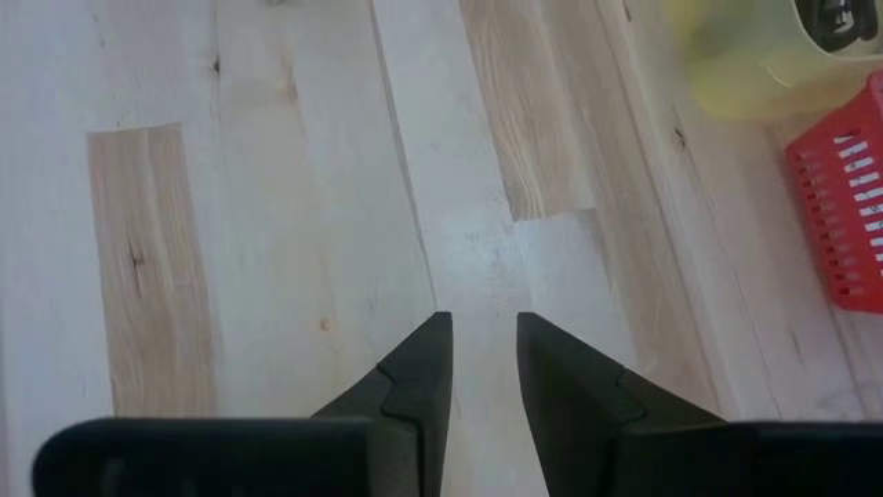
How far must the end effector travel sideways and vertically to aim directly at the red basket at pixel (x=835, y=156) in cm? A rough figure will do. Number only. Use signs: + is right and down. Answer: 17, -2
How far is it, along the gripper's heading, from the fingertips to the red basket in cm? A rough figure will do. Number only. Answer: 11
